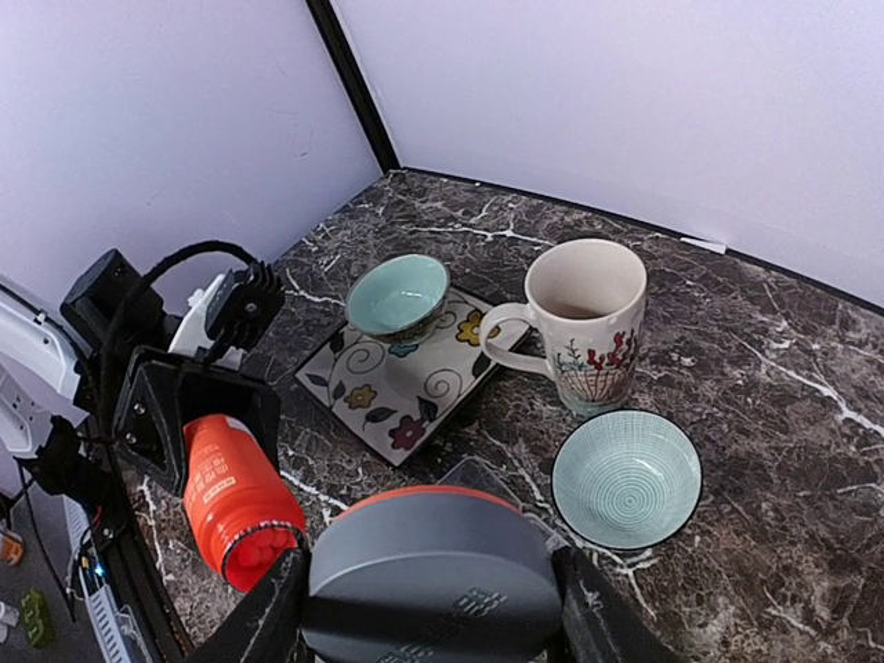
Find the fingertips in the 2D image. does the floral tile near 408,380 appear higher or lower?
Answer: higher
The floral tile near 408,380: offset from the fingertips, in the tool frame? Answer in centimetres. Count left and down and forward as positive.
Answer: +2.4, +17.4, +36.8
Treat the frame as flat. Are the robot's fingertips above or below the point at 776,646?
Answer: above
